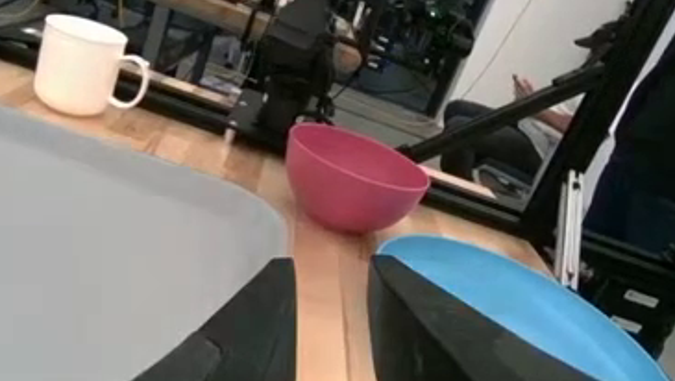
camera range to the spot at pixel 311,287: 52.0 centimetres
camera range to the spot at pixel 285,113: 74.6 centimetres
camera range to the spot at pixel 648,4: 72.5 centimetres
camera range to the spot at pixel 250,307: 8.2 centimetres
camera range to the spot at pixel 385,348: 9.2 centimetres
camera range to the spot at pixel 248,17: 197.4 centimetres
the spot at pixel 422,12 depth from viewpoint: 240.0 centimetres
